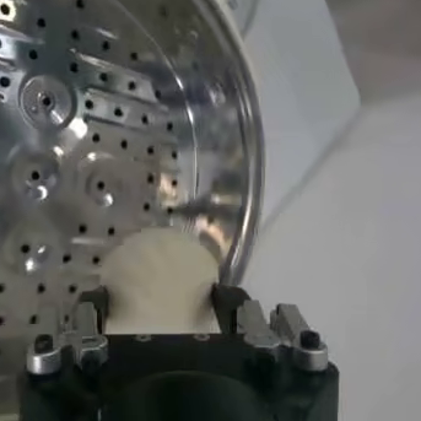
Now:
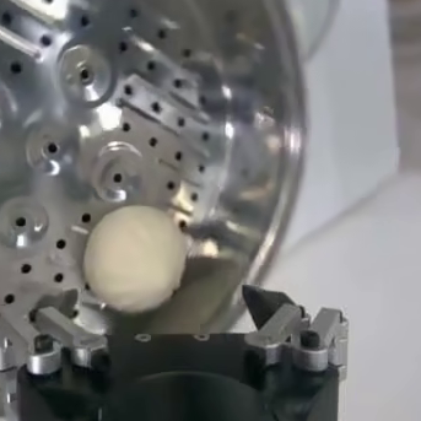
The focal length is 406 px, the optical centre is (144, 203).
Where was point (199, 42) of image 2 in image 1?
[142, 43]
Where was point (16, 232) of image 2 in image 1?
[23, 259]
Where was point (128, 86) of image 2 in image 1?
[88, 101]
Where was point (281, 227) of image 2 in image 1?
[257, 190]
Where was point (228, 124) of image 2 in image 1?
[188, 109]
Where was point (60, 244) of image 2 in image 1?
[66, 259]
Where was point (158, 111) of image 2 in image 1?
[121, 115]
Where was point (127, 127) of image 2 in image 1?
[96, 137]
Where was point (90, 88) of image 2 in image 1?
[55, 113]
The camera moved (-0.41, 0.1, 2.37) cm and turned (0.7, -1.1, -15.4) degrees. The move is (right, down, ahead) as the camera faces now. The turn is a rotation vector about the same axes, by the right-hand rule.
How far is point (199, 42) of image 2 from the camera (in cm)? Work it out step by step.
Match in image 1: (142, 43)
Lens distortion: small
Corrected for the turn = (142, 43) rotated by (-0.7, 1.1, 15.4) degrees = (191, 55)
Shift in y = 55 - 42 = 13 px
Pixels from centre = 55 - 203 = -148 px
Depth = (focal length * move down - pixels from centre * move ahead) / shift = (406 * 0.1 - (-148) * 2.37) / 13 = (40.6 - (-350.76)) / 13 = 391.36 / 13 = 30.1 cm
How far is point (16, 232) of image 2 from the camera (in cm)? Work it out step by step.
Match in image 1: (23, 259)
Lens distortion: small
Corrected for the turn = (23, 259) rotated by (-0.7, 1.1, 15.4) degrees = (20, 231)
Shift in x = 20 - 16 = 4 px, too small to triangulate
Depth ≈ 26.0 cm
